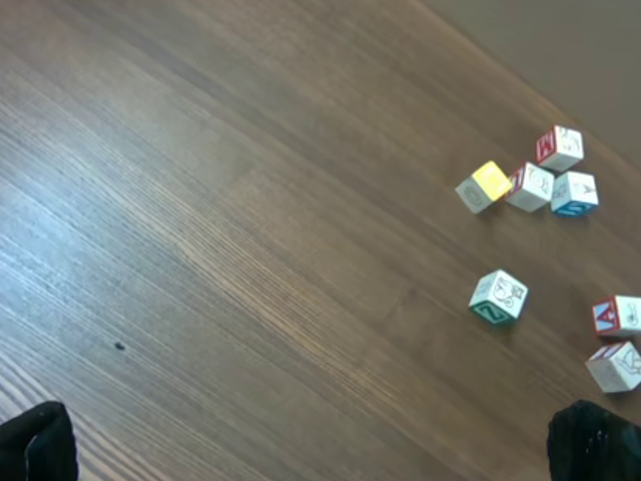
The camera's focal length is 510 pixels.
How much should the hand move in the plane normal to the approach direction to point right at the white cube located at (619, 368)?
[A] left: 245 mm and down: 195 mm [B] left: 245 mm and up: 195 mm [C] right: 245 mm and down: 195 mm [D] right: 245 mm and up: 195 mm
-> [C] right: 245 mm and down: 195 mm
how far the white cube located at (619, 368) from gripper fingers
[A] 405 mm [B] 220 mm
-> [A] 405 mm
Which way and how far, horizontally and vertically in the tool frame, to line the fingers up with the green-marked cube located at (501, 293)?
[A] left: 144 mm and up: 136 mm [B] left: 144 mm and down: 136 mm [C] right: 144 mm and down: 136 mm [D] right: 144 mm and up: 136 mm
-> [C] right: 144 mm and down: 136 mm
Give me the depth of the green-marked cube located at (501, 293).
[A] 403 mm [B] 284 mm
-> [A] 403 mm
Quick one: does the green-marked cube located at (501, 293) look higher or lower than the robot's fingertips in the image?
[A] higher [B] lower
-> [A] higher
